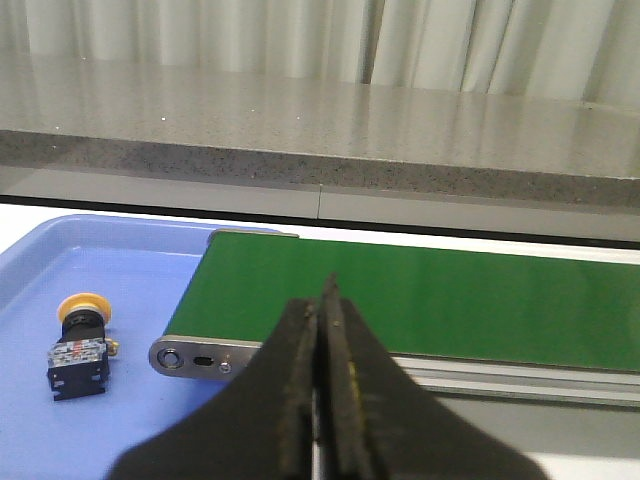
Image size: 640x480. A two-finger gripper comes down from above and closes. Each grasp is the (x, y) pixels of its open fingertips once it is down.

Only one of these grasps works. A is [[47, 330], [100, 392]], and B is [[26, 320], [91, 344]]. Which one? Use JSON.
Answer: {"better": "A", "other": "finger_hits_object"}

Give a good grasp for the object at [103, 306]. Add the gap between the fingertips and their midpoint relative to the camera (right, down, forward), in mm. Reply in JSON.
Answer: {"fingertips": [[33, 395], [124, 321]], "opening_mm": 90, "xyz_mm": [-176, 102, 366]}

